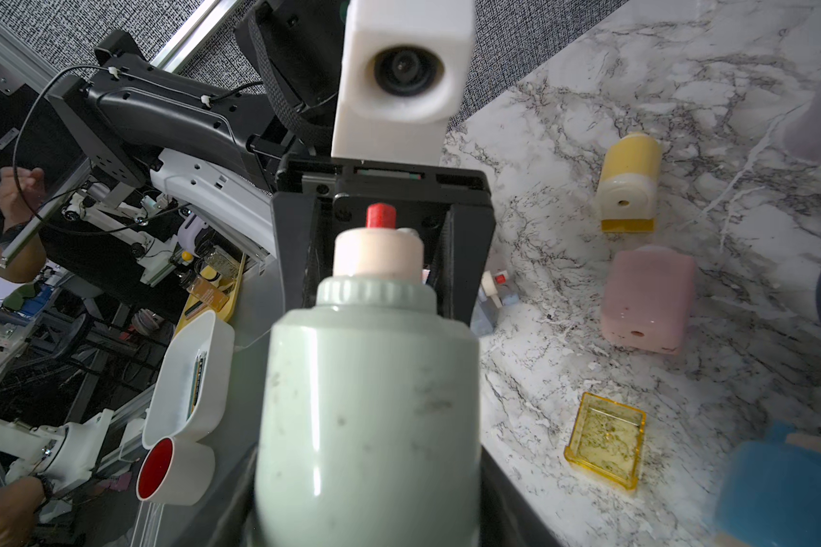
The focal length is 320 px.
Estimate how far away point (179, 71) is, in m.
0.564
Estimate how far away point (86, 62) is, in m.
0.543
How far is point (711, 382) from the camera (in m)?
0.271
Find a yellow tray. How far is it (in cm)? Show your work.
Pixel: (606, 447)
Endpoints: (598, 475), (621, 404)
Apparent size = √((621 - 598)² + (475 - 404)²) = 75 px
Physical size ≈ 6.3 cm
Depth = focal length × physical size / apparent size = 320 × 6.3 / 75 = 26.9 cm
